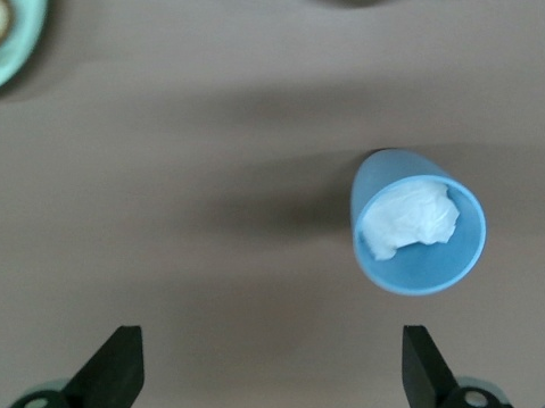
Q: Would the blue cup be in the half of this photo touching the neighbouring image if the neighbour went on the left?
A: no
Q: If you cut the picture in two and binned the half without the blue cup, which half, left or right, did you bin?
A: left
